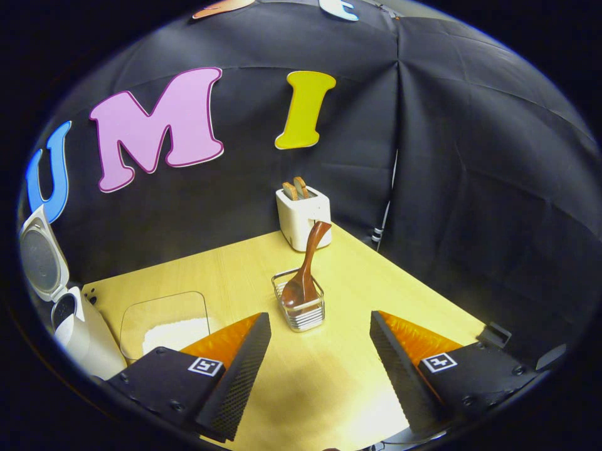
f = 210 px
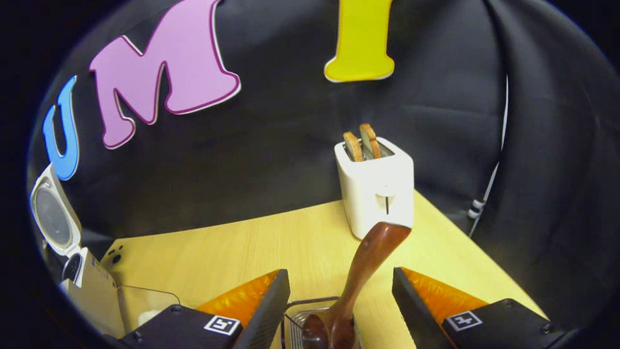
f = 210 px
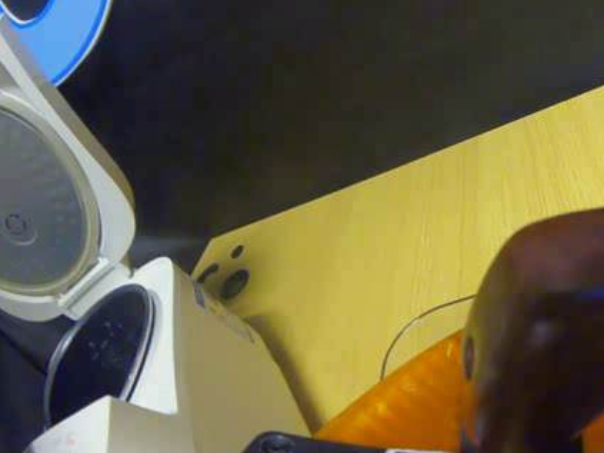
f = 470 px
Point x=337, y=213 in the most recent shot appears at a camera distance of 561 millimeters.
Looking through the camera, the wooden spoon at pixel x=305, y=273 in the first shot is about 351 millimeters away.
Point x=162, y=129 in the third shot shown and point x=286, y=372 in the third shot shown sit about 314 millimeters from each other.
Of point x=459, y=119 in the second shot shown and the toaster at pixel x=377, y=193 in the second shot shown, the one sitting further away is point x=459, y=119 in the second shot shown.
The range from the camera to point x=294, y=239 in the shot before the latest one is 438 millimeters.
